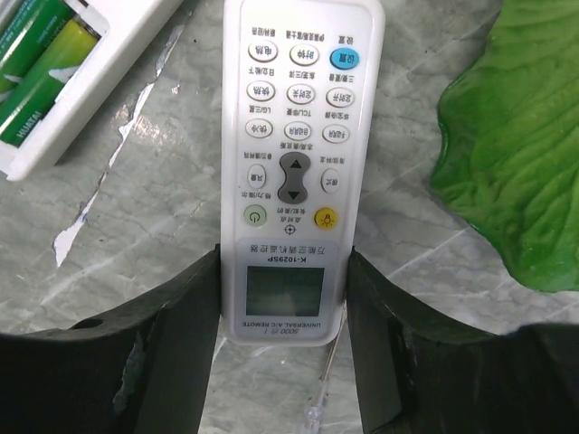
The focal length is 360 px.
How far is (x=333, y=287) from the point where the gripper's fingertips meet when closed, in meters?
0.03

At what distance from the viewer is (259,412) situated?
19.0cm

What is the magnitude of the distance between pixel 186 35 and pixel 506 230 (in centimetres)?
12.9

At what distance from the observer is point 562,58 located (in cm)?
9.1

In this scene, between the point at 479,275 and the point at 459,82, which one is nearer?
the point at 459,82

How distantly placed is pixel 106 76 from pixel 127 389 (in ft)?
0.30

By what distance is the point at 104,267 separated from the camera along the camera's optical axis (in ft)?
0.50

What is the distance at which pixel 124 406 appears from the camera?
2.67 inches

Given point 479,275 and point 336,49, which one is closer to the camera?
point 336,49

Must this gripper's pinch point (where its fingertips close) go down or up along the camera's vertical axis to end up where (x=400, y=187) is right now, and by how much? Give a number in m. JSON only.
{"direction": "up", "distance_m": 0.030}

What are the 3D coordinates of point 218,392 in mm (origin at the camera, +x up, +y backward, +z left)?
(-92, -182, 40)

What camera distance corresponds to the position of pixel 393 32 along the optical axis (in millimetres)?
128

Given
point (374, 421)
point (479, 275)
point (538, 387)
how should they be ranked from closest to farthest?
point (538, 387)
point (374, 421)
point (479, 275)

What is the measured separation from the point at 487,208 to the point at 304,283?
0.230ft

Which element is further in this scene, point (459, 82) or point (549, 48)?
point (459, 82)

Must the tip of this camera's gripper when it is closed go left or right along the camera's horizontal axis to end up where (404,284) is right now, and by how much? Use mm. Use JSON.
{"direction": "right", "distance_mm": 57}

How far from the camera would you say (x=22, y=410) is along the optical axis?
0.150ft

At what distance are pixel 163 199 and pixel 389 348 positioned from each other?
105 mm

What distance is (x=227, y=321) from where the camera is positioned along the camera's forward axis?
138 mm

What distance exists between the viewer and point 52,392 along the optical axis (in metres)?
0.05

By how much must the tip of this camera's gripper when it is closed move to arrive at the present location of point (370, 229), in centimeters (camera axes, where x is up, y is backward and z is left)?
(1.2, -0.7, -3.8)

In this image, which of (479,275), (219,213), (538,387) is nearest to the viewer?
(538,387)

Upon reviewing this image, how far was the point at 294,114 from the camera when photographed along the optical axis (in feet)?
0.37

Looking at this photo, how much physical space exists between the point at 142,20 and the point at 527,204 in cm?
12.9

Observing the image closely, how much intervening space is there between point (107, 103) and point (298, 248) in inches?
3.43

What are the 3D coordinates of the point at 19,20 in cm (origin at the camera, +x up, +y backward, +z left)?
(5.5, -10.0, 7.8)

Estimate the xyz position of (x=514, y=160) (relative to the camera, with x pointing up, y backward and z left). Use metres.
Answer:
(0.017, -0.107, -0.066)
